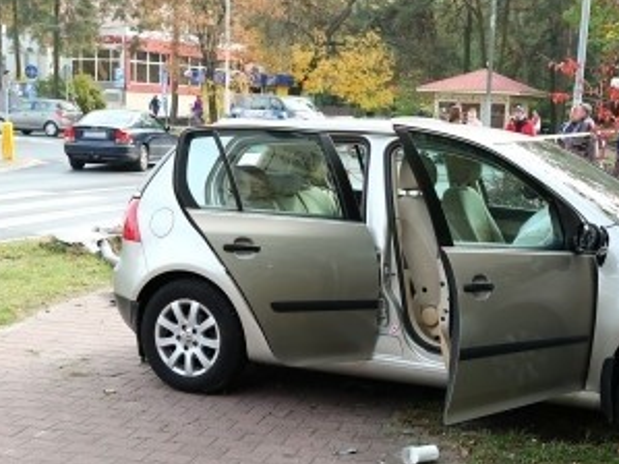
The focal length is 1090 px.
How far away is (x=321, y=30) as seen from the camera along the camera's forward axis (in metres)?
56.0

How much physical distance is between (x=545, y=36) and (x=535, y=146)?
51945mm

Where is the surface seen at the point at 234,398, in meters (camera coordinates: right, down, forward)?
(-0.45, 1.01, 6.58)

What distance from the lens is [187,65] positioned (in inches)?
2510

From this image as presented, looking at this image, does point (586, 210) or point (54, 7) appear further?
point (54, 7)

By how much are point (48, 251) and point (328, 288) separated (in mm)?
7133

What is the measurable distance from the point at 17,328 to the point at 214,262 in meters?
2.96

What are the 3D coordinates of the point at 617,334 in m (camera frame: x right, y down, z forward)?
(1.53, 0.51, 5.31)

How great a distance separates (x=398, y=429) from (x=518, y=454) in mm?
793

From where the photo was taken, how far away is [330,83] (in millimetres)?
54246

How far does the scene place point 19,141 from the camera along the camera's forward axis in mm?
39866

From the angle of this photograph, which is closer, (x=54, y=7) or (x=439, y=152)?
(x=439, y=152)

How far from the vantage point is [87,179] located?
81.6ft

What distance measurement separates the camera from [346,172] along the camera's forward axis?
6228 millimetres

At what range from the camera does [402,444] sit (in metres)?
5.75

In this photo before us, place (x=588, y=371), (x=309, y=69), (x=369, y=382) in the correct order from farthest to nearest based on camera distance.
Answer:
(x=309, y=69) > (x=369, y=382) > (x=588, y=371)

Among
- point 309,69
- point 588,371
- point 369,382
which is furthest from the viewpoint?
point 309,69

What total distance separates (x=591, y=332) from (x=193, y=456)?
6.91 feet

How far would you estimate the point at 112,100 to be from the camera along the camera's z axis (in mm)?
73772

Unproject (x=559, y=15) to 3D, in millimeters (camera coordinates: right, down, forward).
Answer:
(12507, -10719, 55065)

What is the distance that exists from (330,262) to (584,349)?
151cm

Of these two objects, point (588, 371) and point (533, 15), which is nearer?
point (588, 371)

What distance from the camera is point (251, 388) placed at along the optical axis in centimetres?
682
